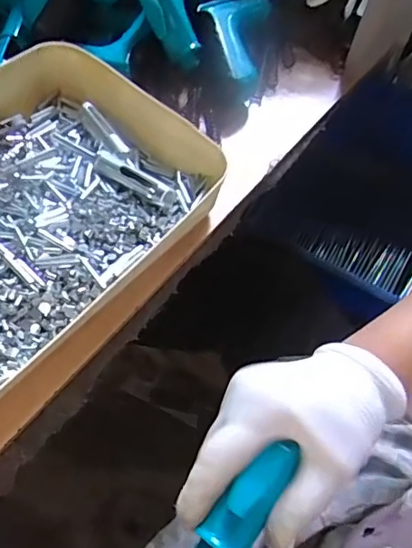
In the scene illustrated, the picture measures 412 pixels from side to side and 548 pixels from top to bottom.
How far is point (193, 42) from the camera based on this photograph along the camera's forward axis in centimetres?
49.6

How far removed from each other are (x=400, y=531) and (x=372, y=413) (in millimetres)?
62

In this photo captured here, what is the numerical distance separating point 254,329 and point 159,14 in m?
0.397

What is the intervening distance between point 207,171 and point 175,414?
1.961 ft

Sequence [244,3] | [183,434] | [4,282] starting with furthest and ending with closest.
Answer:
[183,434] → [244,3] → [4,282]

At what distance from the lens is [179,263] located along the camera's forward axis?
410 mm

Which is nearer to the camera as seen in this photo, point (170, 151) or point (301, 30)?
point (170, 151)

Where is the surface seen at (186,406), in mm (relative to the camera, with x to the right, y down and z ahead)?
(-39, 250, 934)

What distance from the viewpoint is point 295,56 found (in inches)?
22.22

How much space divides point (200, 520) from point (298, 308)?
0.434 m

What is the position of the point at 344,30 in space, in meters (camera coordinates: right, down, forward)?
(0.136, -0.246, 0.567)

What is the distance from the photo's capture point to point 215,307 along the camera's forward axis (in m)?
0.696

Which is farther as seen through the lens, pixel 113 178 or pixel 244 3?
pixel 244 3

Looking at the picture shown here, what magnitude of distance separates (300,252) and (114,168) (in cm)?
33.1

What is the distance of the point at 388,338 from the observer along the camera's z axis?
329mm

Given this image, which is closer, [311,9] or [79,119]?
[79,119]

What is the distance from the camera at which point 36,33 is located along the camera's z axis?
0.479m

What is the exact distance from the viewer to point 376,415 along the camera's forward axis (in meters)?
0.294

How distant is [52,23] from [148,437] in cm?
65.2

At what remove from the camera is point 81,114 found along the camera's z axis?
45.8 centimetres

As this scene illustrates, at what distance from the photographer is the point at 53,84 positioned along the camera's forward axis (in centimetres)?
48.1

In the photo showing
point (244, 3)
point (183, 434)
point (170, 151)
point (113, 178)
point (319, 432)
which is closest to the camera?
point (319, 432)

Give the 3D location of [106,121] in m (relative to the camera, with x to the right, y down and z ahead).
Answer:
(-0.089, -0.131, 0.447)
